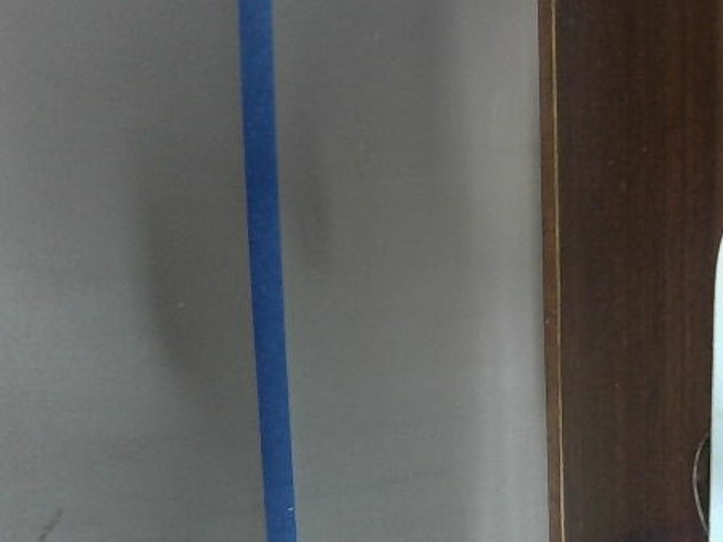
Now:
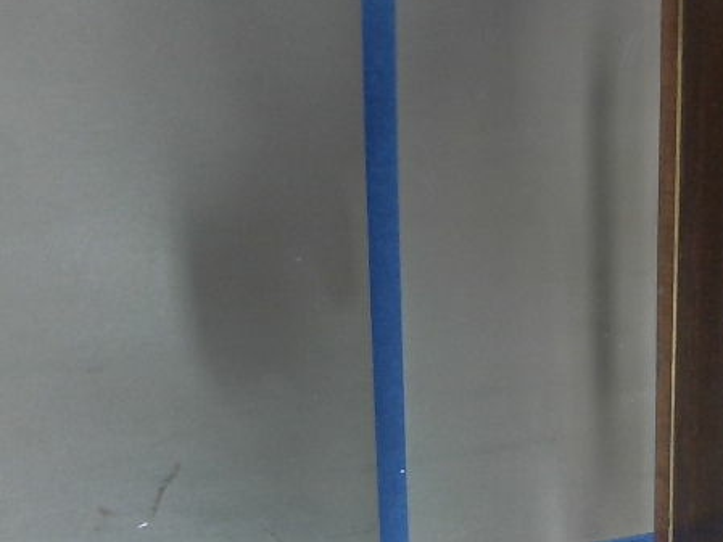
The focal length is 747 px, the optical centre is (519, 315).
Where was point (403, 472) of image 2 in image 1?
[291, 510]
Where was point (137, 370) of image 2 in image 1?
[15, 418]
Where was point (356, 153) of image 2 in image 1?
[236, 202]
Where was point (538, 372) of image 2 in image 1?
[424, 407]
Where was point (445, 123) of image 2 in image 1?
[323, 172]
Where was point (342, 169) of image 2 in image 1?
[222, 218]
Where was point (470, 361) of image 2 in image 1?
[357, 398]
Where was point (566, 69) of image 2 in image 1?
[438, 122]
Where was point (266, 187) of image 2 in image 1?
[146, 236]
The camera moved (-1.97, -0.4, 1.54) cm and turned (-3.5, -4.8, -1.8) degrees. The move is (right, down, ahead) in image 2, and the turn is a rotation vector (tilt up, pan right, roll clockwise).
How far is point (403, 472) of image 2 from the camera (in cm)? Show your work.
Same point in image 1: (291, 510)
Lens distortion: small
Corrected for the turn = (291, 510) rotated by (3.5, 4.8, 1.8) degrees = (355, 452)
Disparity in x = 355 - 403 = -48 px
Pixels from centre = 355 - 519 = -164 px
Depth = (focal length * move right - pixels from centre * move ahead) / disparity = (747 * (-1.97) - (-164) * 1.54) / (-48) = (-1471.59 - (-252.56)) / (-48) = -1219.03 / (-48) = 25.4 cm
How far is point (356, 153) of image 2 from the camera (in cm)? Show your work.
Same point in image 1: (236, 202)
Lens distortion: small
Corrected for the turn = (236, 202) rotated by (3.5, 4.8, 1.8) degrees = (307, 151)
Disparity in x = 307 - 356 = -49 px
Pixels from centre = 307 - 519 = -212 px
Depth = (focal length * move right - pixels from centre * move ahead) / disparity = (747 * (-1.97) - (-212) * 1.54) / (-49) = (-1471.59 - (-326.48)) / (-49) = -1145.11 / (-49) = 23.4 cm
